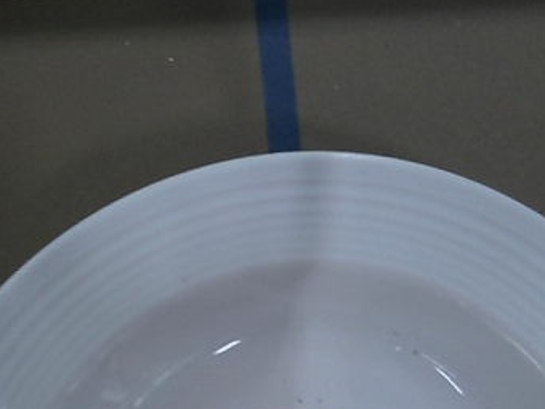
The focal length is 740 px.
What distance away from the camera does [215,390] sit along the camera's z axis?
0.21 m

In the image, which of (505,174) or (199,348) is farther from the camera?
(505,174)

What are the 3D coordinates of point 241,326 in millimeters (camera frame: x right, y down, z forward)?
(-9, 34, 205)

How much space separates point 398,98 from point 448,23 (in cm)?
2.9

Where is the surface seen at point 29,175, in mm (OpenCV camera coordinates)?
(-74, -9, 223)

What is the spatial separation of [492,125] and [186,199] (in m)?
0.10

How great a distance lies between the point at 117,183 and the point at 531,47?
0.14 meters

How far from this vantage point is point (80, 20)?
227mm

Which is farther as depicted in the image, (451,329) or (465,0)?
(465,0)

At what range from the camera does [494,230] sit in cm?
19.9

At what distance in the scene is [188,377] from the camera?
8.21 inches

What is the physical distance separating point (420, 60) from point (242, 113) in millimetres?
58

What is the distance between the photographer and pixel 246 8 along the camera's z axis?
0.756 feet

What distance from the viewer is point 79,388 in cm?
19.6

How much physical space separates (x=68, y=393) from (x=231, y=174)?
0.07 m

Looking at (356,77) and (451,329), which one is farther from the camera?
(356,77)

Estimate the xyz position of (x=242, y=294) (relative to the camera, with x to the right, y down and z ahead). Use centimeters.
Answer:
(-0.8, 2.4, 20.1)

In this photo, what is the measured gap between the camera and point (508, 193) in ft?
0.77

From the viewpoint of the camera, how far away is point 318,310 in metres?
0.21

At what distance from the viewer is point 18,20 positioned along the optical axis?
22.5cm

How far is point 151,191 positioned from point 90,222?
0.057 feet
